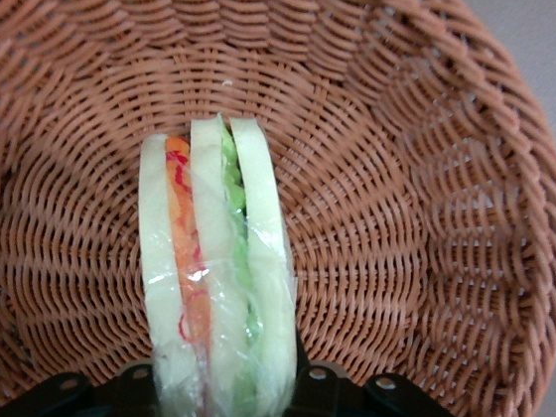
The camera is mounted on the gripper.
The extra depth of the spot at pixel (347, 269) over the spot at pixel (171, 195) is 6.4 centimeters.
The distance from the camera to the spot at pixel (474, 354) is 17.4 centimeters.
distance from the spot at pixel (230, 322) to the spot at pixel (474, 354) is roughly 12.3 centimeters
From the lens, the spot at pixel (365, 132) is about 18.2 centimeters away.
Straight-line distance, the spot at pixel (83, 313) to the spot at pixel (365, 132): 16.6 centimeters.
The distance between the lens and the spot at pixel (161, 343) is 11.1 centimeters.
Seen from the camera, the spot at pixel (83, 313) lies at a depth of 19.2 centimeters.
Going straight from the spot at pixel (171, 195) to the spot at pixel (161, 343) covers 4.6 centimeters.
